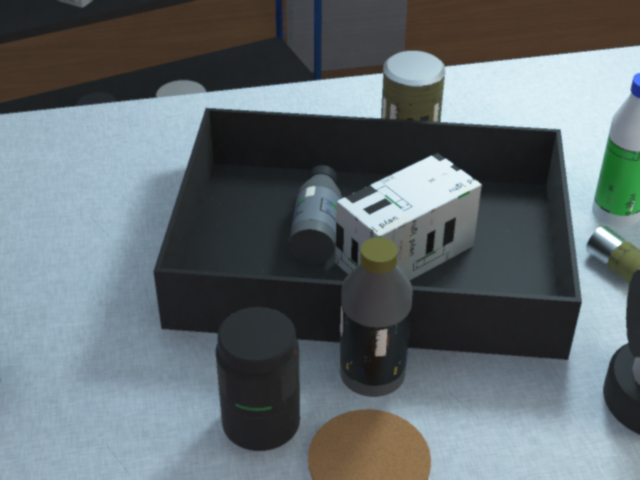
Query: I'm checking: the jar at (258, 378) further than 0.5 metres from the camera?
Result: Yes
Query: Compute the norm of the vector from the surface at (305, 218) to the jar at (258, 378).
Result: 0.257 metres
Query: In this image, is the bottle at (315, 217) over 0.5 metres away from the camera?
Result: Yes
Query: Tell me how far into the scene the surface at (612, 289) sits, measured from the camera.
Result: 1.038 metres
Query: Camera distance of the box at (411, 216)?
Result: 0.990 metres
Query: Depth-wise, the surface at (305, 218) or the surface at (461, 38): which comes first?
Result: The surface at (305, 218)
Query: Distance from camera: which is greater, the surface at (150, 104) or the battery at (614, 252)?
Result: The surface at (150, 104)
